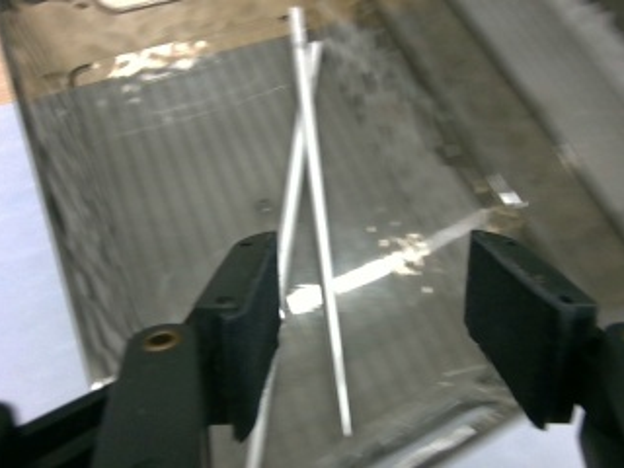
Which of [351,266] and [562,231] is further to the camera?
[351,266]

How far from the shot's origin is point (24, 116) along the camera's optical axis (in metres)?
0.16

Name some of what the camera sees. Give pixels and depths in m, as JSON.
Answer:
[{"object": "bin floor", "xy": [151, 184], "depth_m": 0.230}]

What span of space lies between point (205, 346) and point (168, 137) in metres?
0.20

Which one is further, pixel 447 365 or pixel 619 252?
pixel 447 365

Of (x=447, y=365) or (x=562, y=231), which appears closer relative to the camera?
(x=562, y=231)

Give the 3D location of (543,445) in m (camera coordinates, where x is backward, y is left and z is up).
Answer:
(-0.194, -0.111, -0.101)

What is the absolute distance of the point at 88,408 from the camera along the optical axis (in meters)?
0.07

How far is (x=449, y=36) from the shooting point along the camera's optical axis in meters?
0.21

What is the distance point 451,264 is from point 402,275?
28mm

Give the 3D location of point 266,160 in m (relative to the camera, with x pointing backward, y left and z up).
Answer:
(-0.240, 0.025, 0.041)

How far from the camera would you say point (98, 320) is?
0.14 metres

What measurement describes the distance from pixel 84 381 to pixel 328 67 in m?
0.22

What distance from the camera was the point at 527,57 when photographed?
0.941 feet

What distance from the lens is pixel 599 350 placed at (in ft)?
0.21

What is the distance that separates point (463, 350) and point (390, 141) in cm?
12.0

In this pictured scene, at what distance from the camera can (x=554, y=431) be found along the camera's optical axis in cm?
19.7

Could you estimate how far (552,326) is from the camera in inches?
2.69
